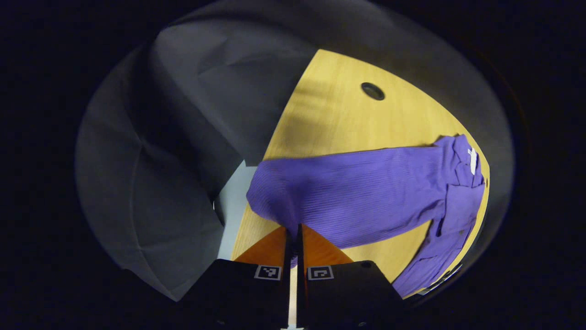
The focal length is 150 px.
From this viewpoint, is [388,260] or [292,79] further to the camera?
[292,79]

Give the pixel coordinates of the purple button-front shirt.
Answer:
(458, 183)

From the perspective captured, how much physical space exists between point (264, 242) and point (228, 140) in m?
0.582

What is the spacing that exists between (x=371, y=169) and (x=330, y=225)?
0.340 feet

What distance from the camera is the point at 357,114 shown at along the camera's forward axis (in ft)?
0.667

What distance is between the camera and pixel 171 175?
0.340 metres

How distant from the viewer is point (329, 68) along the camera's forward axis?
0.228m

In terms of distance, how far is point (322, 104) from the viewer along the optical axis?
20.5cm

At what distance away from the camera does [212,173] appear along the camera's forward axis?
662mm

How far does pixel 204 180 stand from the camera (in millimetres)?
628

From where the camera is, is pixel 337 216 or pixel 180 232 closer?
pixel 337 216

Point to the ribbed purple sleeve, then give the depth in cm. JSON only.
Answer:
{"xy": [348, 192], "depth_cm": 17.6}

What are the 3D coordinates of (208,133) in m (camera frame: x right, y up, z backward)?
(-0.334, 0.161, -0.509)

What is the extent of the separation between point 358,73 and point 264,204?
339mm

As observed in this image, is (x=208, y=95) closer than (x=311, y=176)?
No

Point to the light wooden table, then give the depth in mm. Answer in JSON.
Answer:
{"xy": [339, 119], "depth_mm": 200}

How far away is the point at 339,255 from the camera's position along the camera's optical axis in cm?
8.3

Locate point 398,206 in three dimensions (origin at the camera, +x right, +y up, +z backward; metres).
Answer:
(0.162, -0.065, -0.172)

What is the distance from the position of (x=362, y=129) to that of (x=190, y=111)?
524 mm

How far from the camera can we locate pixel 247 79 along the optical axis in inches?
14.43
